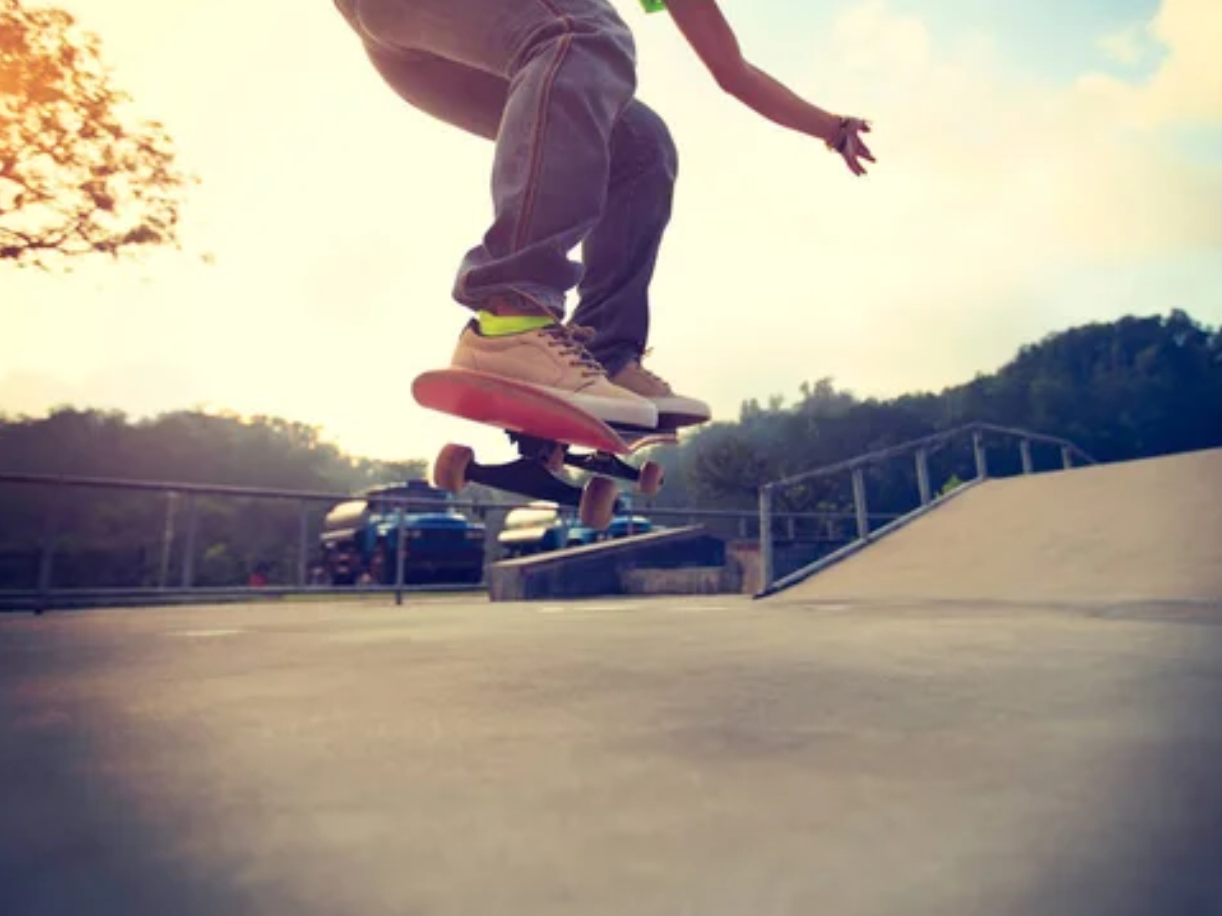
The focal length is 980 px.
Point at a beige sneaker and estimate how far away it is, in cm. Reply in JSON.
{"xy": [554, 371], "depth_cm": 119.9}
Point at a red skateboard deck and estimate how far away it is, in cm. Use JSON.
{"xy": [524, 412], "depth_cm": 119.8}
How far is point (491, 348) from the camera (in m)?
1.23
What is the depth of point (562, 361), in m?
1.21
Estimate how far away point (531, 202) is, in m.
1.18
